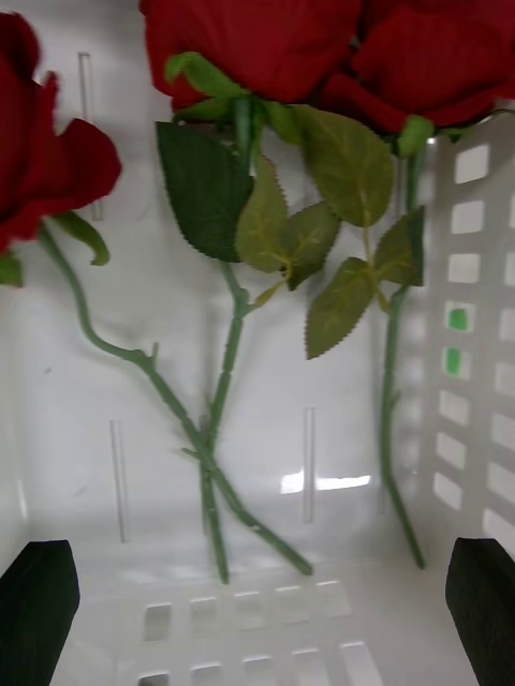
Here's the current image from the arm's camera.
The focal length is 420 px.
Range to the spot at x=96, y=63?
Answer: about 19.1 cm
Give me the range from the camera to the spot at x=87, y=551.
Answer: about 23.6 cm
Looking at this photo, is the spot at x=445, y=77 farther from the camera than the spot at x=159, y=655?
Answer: nope
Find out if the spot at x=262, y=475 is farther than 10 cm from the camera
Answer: yep
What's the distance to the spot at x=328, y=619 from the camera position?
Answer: about 23.1 cm
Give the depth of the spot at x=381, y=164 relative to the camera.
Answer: about 18.1 cm
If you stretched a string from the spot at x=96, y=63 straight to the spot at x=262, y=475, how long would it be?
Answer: about 22.4 cm
